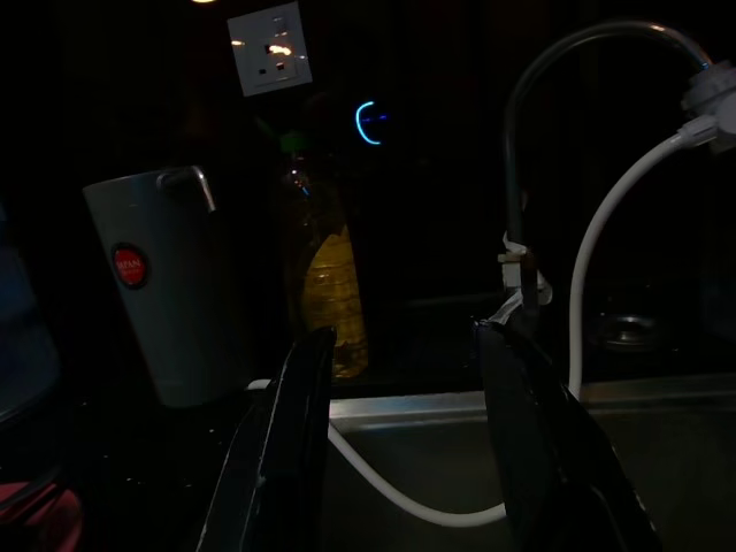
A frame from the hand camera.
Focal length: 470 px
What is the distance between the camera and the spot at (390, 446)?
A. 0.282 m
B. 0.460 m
B

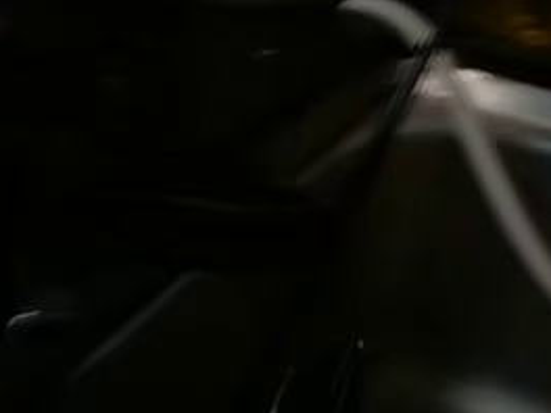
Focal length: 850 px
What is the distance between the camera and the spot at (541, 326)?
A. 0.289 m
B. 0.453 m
B

